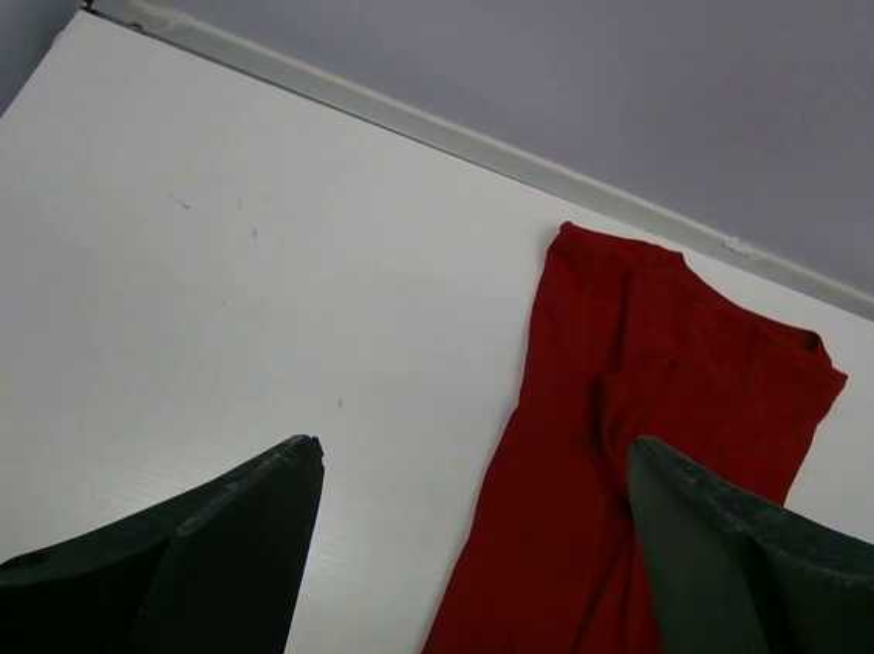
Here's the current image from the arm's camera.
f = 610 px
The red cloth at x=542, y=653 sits 299 millimetres from the gripper's fingertips.
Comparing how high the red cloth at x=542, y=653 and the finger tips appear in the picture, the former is lower.
